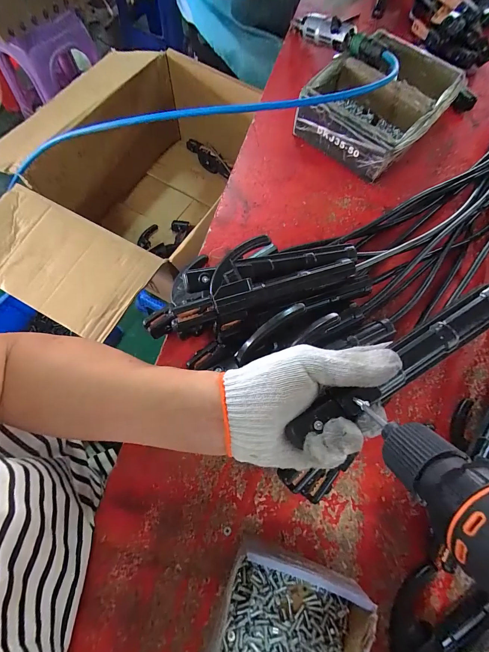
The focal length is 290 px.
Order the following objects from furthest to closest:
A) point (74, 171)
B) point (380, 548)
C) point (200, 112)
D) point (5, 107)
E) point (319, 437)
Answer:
1. point (5, 107)
2. point (74, 171)
3. point (200, 112)
4. point (380, 548)
5. point (319, 437)

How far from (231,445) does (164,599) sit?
19.5 cm

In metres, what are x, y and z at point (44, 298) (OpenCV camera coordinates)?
(-0.327, -0.045, 0.476)

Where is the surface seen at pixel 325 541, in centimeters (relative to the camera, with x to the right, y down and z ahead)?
(8.5, 22.6, 30.6)

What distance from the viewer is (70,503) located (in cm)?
28.2

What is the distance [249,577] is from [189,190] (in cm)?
84.8

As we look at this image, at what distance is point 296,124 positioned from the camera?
49.1 centimetres

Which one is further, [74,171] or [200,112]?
[74,171]

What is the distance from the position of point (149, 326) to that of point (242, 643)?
0.321 metres

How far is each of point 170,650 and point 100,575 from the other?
9.2cm

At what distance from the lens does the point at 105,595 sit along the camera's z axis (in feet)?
0.922

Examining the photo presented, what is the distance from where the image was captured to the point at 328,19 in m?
0.531

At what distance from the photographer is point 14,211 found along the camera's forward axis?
52.1 centimetres

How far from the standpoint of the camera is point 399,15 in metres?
0.754

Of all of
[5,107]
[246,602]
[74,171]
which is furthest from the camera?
[5,107]

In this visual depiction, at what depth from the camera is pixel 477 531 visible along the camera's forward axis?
10.6cm

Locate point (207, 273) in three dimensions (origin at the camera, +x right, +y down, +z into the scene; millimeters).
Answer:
(-39, -56, 307)

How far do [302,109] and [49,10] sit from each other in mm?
1213

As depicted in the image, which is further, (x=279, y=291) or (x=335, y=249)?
(x=335, y=249)

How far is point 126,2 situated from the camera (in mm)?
1510

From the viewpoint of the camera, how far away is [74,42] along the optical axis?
111.4 cm

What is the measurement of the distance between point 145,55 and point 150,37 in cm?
121.5

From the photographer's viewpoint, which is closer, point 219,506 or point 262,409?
point 262,409
